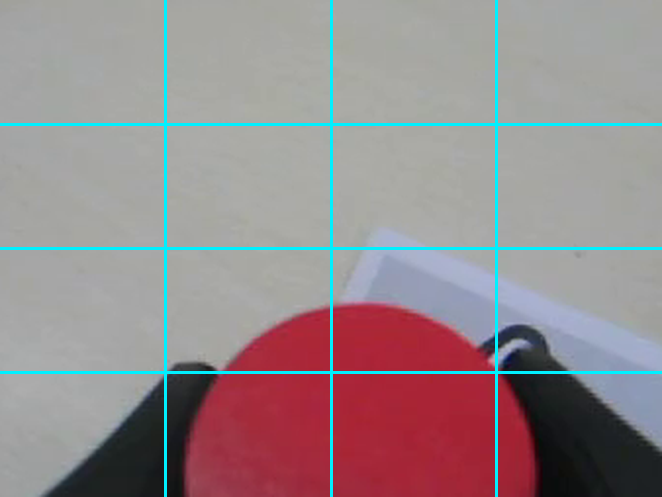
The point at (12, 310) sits 16.5 centimeters from the camera.
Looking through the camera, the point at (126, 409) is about 15.7 centimeters away.
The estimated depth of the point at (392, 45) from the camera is 18.5 centimeters.
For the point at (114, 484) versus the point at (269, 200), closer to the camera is the point at (114, 484).
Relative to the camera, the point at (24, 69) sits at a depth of 18.7 centimeters.
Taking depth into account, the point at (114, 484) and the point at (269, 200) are 9.0 centimeters apart.
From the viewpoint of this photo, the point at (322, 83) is 18.2 centimeters away.
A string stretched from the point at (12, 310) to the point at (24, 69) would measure 5.1 centimeters.
